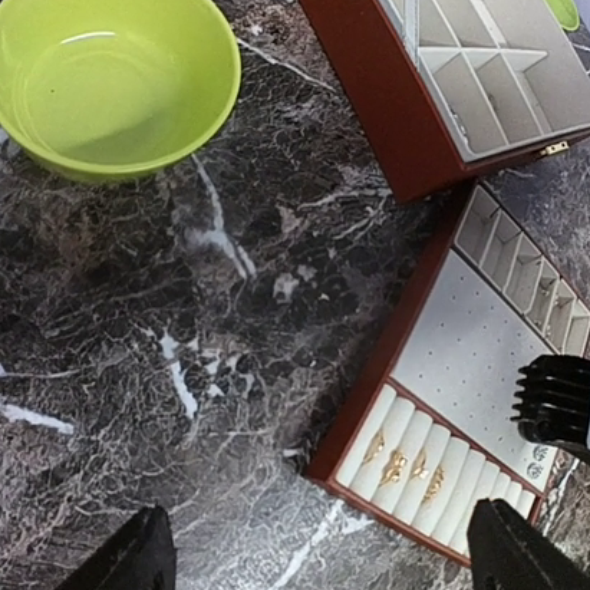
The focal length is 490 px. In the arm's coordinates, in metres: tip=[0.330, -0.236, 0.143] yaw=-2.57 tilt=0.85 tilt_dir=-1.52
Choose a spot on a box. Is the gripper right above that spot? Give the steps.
Box: at (470, 85)
Where the gripper would land: (178, 467)
Error right in the image ≈ 0.173 m
Error up in the image ≈ 0.237 m
Image right, in the arm's axes = (cos(yaw), sin(yaw)) = (cos(-2.57), sin(-2.57)) = (-0.841, -0.541)
Image up, in the arm's axes = (-sin(yaw), cos(yaw)) = (0.541, -0.841)
Move = error right * image right + error up * image up = 0.173 * (-0.841, -0.541) + 0.237 * (0.541, -0.841) = (-0.017, -0.293) m
New position = tip + move = (0.330, -0.236) + (-0.017, -0.293) = (0.313, -0.529) m
Length of the move = sqrt((-0.017)^2 + (-0.293)^2) = 0.293 m
Lined up (within 0.02 m)? 0.293 >= 0.02, so no
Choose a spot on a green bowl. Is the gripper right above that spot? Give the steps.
Green bowl: at (112, 61)
Where the gripper would land: (178, 467)
Error right in the image ≈ -0.052 m
Error up in the image ≈ 0.187 m
Image right, in the arm's axes = (cos(yaw), sin(yaw)) = (cos(-2.57), sin(-2.57)) = (-0.841, -0.541)
Image up, in the arm's axes = (-sin(yaw), cos(yaw)) = (0.541, -0.841)
Move = error right * image right + error up * image up = -0.052 * (-0.841, -0.541) + 0.187 * (0.541, -0.841) = (0.145, -0.129) m
New position = tip + move = (0.330, -0.236) + (0.145, -0.129) = (0.475, -0.365) m
Length of the move = sqrt(0.145^2 + (-0.129)^2) = 0.194 m
Lined up (within 0.02 m)? 0.194 >= 0.02, so no
